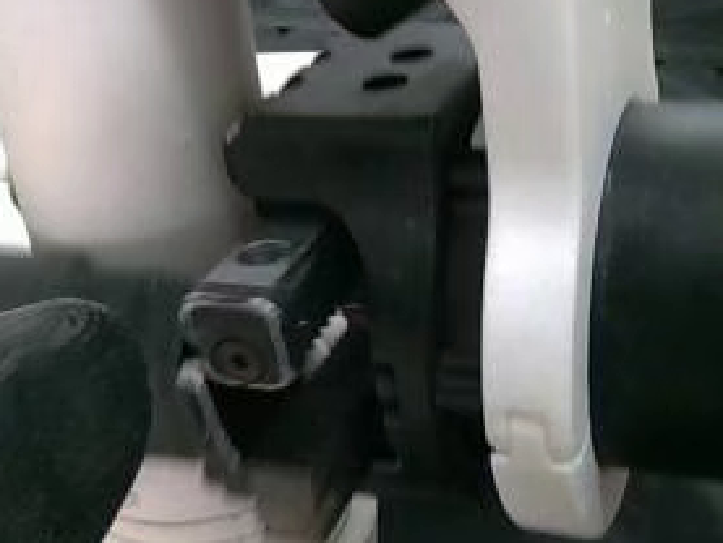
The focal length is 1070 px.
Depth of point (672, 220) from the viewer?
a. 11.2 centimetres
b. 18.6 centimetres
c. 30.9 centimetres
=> a.
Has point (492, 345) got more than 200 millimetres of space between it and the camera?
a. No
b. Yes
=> a.
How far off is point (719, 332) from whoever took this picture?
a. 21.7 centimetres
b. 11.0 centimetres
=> b.
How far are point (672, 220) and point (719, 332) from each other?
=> 1.3 centimetres
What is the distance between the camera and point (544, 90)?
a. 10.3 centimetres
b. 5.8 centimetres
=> a.
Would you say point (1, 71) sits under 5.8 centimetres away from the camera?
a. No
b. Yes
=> a.
